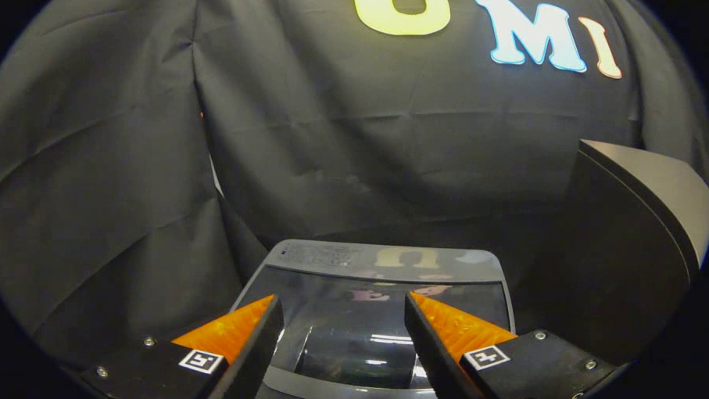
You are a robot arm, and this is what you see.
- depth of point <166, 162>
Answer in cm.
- 53.2cm
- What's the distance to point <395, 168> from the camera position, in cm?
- 74.4cm
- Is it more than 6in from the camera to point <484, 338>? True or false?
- False
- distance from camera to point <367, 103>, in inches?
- 26.0in
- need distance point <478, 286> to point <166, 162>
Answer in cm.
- 74.2cm
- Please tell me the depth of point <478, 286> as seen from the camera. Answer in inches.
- 12.1in
